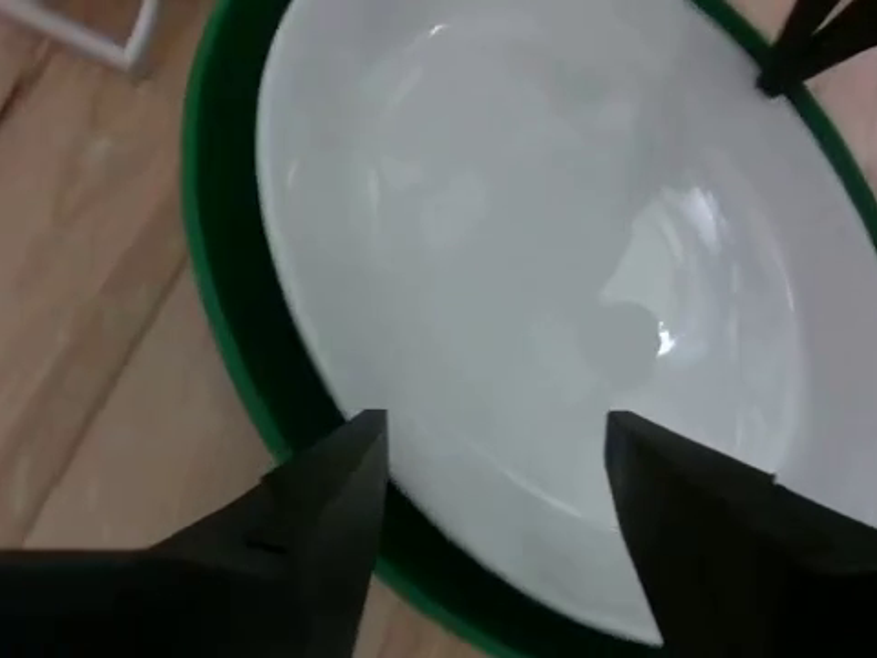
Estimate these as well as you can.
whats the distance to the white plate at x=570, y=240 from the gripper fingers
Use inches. 4.9
